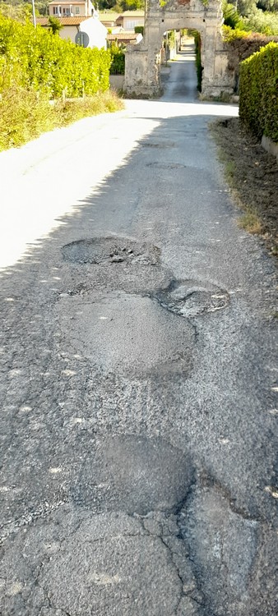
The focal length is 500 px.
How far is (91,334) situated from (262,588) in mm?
2319

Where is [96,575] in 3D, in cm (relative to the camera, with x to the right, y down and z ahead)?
(-18, 113, 211)

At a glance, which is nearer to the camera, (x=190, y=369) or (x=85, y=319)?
(x=190, y=369)

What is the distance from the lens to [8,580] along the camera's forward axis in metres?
2.08

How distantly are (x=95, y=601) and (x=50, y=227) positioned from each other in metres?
5.27

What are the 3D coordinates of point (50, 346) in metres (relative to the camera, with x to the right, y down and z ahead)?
(-0.67, 0.29, 3.82)

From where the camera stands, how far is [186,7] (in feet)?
124

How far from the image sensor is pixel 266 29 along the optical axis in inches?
2078

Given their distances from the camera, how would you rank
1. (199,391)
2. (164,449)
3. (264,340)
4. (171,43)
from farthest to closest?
(171,43)
(264,340)
(199,391)
(164,449)

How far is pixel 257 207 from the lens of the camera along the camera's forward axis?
7.82 meters

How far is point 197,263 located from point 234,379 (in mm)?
2268

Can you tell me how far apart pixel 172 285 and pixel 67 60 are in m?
18.3

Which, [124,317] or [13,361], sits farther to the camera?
[124,317]

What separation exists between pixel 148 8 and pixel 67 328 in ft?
134

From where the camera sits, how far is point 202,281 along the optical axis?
5.07m

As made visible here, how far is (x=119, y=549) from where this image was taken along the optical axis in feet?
7.29

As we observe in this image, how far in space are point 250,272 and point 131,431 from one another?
2.93 m

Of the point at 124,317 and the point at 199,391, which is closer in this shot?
the point at 199,391

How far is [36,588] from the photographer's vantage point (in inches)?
80.7

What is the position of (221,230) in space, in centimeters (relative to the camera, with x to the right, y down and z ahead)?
(112, -105, 675)

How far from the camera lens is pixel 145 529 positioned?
2.32 meters

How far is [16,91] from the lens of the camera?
537 inches

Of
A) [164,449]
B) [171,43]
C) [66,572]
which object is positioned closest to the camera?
[66,572]
